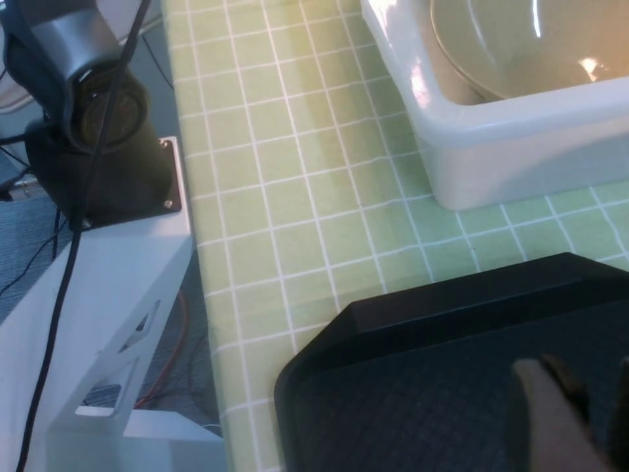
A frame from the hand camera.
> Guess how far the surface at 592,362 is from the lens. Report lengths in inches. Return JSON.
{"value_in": 15.8}
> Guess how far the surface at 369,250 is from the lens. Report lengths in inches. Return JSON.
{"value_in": 18.8}
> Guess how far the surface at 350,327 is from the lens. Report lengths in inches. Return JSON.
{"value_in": 16.3}
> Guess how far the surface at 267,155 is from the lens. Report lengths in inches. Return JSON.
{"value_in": 21.4}
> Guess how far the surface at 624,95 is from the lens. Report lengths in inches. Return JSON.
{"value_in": 13.7}
